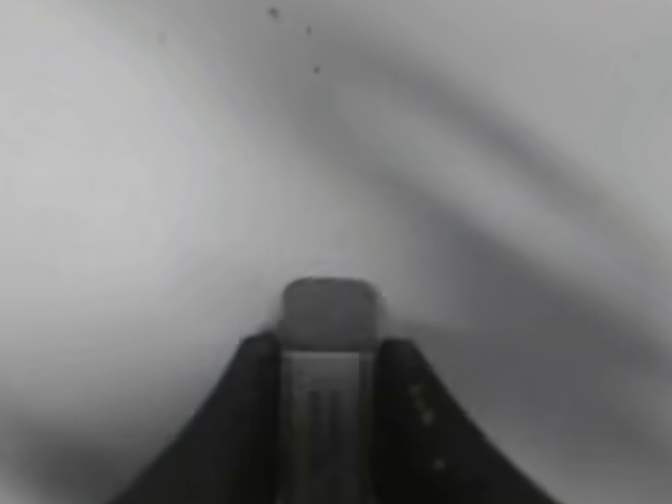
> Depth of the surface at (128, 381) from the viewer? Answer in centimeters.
12.2
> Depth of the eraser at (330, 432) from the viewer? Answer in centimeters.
11.1
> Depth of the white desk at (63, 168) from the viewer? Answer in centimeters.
11.5
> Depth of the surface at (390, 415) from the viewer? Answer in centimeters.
10.0
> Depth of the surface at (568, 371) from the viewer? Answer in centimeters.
12.9
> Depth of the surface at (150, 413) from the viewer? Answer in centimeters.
12.3
